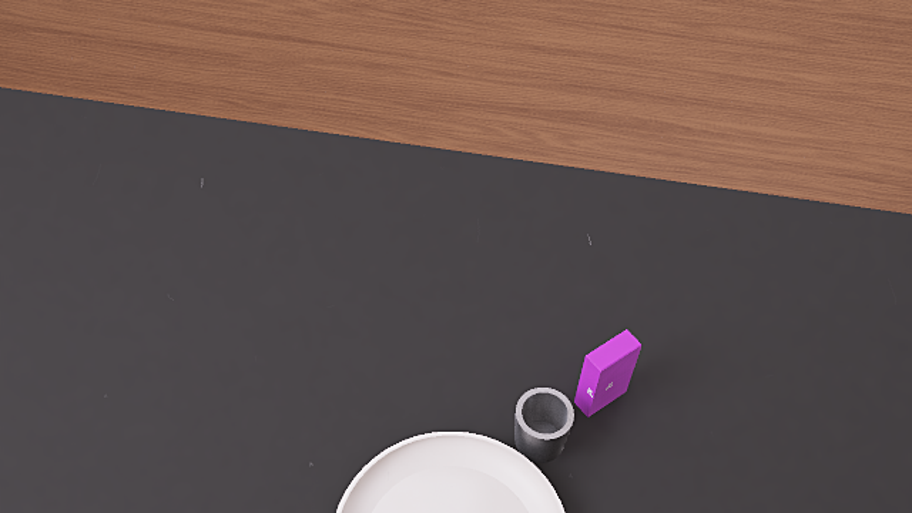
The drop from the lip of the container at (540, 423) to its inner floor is 0.040 metres.
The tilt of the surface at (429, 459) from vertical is 65 degrees.
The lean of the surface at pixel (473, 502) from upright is 90 degrees.
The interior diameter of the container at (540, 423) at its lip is 0.034 metres.
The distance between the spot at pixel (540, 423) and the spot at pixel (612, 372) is 0.074 metres.
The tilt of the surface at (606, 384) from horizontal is 90 degrees.
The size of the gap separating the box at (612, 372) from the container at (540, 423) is 0.022 metres.
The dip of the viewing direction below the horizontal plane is 52 degrees.
